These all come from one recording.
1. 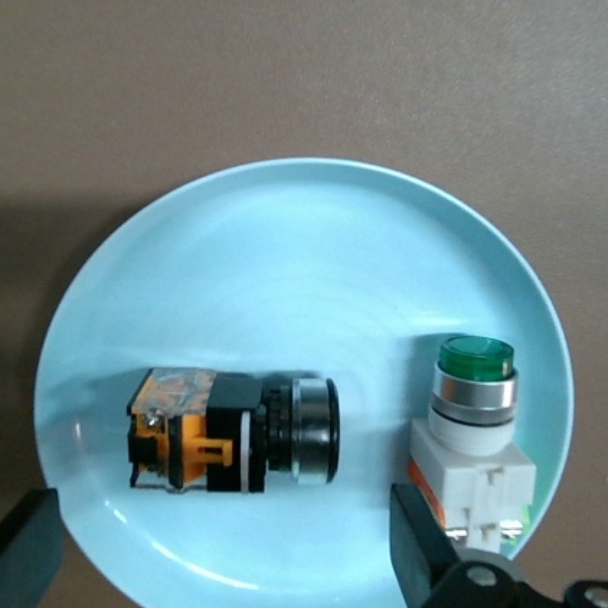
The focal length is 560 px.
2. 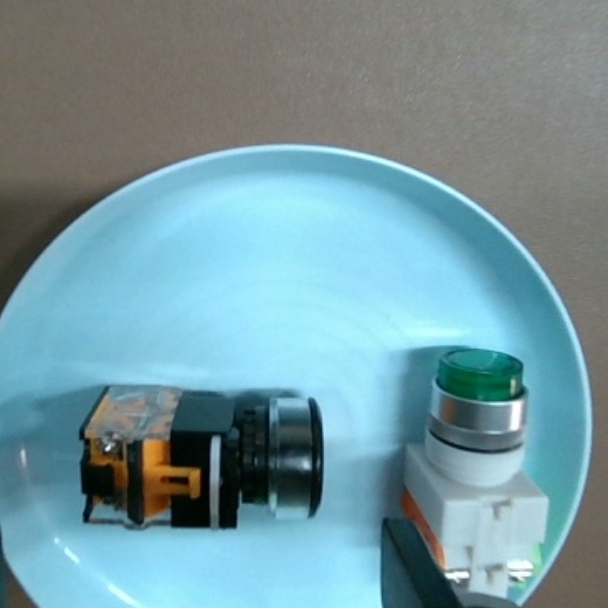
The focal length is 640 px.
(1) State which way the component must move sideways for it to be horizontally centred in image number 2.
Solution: right
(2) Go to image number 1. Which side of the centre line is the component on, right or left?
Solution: left
